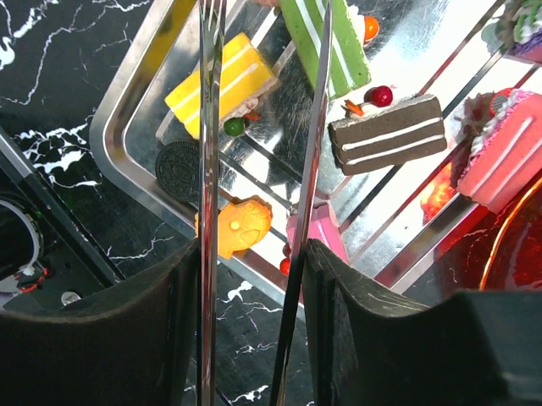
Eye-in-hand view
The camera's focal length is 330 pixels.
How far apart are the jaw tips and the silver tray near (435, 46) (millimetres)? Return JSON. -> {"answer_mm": 171}
